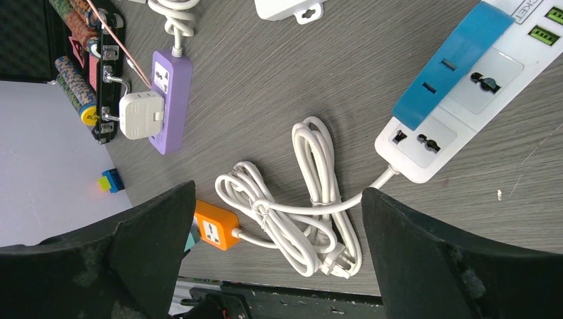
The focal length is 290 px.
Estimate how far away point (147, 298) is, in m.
0.099
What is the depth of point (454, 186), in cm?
22.5
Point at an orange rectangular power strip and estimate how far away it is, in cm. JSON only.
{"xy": [218, 220], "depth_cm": 41.4}
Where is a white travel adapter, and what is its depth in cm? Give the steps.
Pixel: (141, 106)
Edges: (119, 115), (163, 115)
Size in pixels = 163 - 119 = 44 px
Physical size ≈ 5.6 cm
Distance from the camera = focal length · physical size / size in pixels = 290 · 5.6 / 44 = 36.9 cm
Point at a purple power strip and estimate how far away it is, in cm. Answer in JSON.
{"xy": [166, 141], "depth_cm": 44.1}
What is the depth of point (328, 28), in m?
0.251
